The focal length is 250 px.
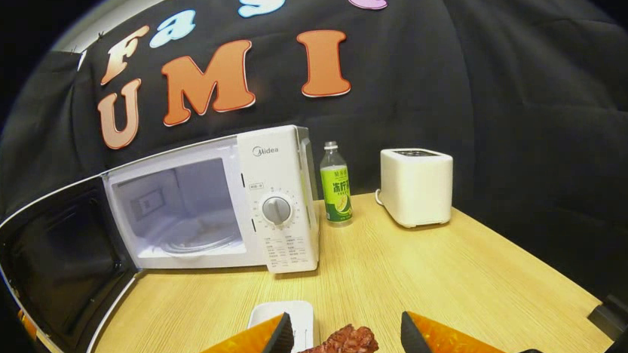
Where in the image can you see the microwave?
(221, 198)

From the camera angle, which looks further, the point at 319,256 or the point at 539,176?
the point at 539,176

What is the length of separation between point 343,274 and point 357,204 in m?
0.352

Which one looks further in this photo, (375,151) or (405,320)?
(375,151)

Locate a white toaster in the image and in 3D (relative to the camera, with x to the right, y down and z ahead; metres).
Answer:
[417,185], at (0.193, 0.016, 0.421)

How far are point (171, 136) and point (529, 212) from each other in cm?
126.3

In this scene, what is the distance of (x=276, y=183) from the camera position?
317 mm

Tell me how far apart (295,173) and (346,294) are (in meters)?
0.199

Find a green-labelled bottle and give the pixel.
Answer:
(335,184)

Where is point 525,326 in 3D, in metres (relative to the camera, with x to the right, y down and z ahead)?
(0.237, 0.182, 0.134)

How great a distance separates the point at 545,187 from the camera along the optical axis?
1.523 feet

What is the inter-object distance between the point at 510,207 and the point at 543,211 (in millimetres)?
134

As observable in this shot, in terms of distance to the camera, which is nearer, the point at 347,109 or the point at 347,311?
the point at 347,311

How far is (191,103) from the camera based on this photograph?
2.446 feet

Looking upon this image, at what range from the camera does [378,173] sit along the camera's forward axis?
2.622 feet

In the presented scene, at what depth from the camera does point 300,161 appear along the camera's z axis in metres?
0.330

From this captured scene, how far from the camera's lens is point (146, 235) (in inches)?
17.65

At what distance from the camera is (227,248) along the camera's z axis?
0.397 meters

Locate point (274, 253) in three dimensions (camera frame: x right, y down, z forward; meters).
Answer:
(-0.063, 0.129, 0.342)

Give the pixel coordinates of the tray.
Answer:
(302, 323)

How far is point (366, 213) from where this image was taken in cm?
58.5
